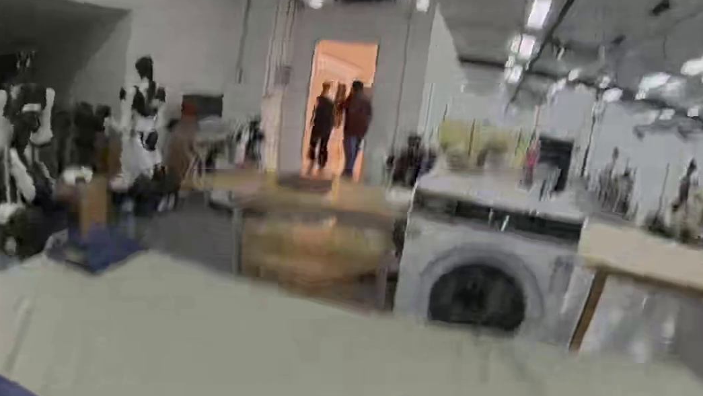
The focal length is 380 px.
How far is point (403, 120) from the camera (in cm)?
586.3
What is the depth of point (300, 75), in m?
5.901
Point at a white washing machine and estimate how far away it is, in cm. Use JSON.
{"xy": [490, 250], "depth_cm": 121.1}
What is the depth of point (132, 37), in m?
3.597
